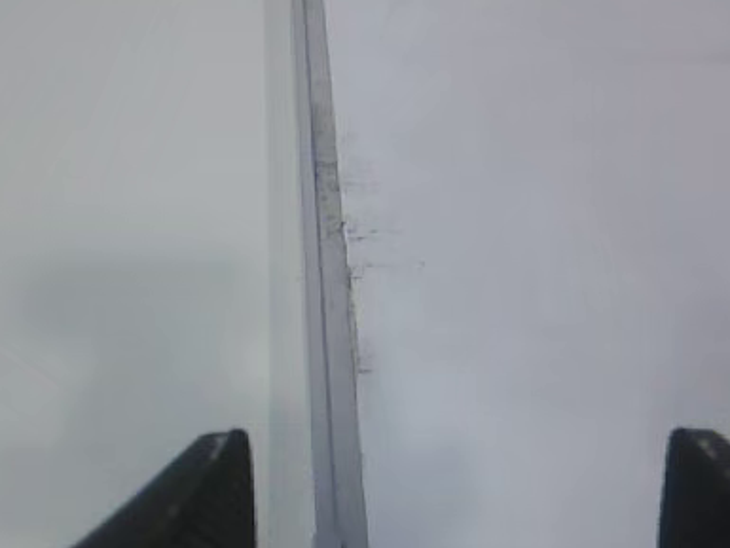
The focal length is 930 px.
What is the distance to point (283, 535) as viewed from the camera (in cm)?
32.2

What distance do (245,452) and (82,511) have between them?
0.238 metres

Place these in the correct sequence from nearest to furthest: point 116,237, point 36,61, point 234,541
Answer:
point 234,541 → point 116,237 → point 36,61

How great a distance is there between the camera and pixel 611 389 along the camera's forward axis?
0.351 meters

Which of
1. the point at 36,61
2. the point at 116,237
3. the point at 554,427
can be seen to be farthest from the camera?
the point at 36,61

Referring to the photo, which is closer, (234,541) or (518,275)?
(234,541)

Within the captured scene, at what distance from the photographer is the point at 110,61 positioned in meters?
0.479

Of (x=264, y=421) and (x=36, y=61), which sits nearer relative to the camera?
(x=264, y=421)

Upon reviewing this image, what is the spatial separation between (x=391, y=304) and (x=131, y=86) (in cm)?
18.5

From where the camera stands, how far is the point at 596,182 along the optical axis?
41.7 centimetres

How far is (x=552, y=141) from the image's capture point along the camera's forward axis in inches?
17.10

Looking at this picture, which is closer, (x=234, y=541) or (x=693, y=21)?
(x=234, y=541)

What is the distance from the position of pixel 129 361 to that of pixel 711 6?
354 millimetres

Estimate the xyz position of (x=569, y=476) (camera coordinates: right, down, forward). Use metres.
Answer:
(0.073, 0.072, 0.330)

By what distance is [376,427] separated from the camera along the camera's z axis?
345 mm

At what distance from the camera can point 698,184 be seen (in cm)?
41.4

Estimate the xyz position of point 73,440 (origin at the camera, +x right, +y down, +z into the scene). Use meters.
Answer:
(-0.104, 0.060, 0.348)

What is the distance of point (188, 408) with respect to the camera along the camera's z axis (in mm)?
355

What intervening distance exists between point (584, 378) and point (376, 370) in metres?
0.080

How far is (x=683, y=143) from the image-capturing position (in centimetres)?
43.1

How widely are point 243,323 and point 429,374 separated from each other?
0.078 metres

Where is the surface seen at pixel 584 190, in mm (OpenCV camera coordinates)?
(99, -38, 414)

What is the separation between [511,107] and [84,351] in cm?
22.5
